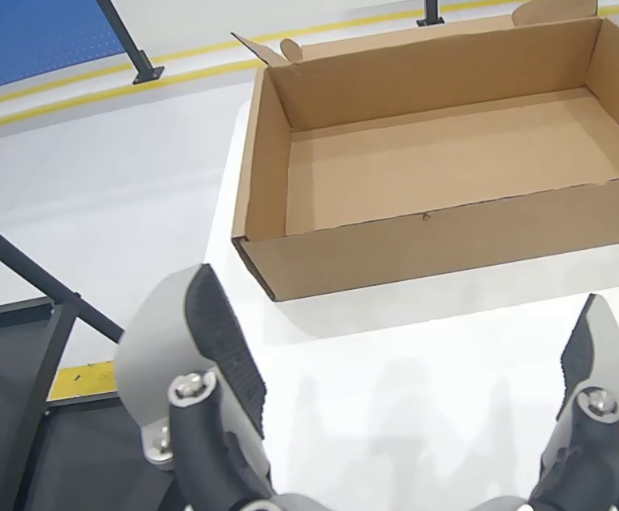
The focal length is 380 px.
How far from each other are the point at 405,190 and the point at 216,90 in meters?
1.734

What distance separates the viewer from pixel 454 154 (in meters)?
0.328

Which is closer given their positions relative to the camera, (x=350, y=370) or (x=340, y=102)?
(x=350, y=370)

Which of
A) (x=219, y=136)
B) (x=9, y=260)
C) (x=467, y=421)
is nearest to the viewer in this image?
(x=467, y=421)

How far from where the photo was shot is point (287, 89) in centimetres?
36.4

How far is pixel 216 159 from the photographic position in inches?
59.36

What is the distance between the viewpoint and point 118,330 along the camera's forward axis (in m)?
0.662

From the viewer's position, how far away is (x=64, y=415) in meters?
0.902

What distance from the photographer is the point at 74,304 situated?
574 millimetres

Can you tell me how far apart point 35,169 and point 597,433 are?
2054 millimetres

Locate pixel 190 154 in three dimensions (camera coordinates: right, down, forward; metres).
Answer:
(-0.445, -0.380, 1.558)

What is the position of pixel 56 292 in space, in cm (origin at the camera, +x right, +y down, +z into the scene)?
(-33.1, 5.0, 54.9)

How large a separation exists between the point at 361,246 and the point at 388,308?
0.161 ft

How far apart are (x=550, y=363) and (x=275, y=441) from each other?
16.0 centimetres

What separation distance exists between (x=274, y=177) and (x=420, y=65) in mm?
175

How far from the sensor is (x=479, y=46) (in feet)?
1.090

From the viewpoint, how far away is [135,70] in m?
1.934

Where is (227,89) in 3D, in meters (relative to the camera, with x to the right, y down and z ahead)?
(-0.360, -0.741, 1.824)

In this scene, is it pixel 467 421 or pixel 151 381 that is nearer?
pixel 151 381

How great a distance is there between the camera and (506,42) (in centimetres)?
32.8

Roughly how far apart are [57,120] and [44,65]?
0.258m

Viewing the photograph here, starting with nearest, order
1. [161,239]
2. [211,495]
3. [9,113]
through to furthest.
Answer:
1. [211,495]
2. [161,239]
3. [9,113]
